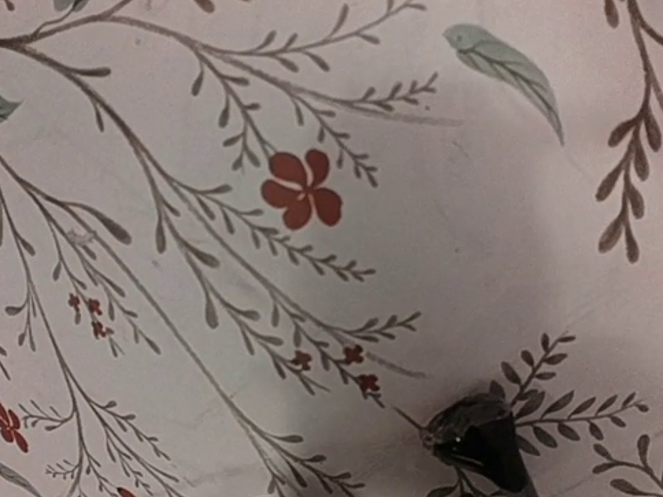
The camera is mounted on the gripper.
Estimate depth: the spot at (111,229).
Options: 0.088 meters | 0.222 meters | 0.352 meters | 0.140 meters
0.088 meters
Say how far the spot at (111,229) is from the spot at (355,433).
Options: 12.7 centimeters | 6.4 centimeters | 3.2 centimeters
6.4 centimeters
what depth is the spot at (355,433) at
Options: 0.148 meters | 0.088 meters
0.088 meters
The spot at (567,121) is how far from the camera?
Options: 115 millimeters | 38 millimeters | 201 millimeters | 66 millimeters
66 millimeters
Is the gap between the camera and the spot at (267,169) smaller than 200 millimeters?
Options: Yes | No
Yes
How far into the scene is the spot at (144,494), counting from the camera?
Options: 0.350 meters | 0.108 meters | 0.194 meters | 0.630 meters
0.108 meters
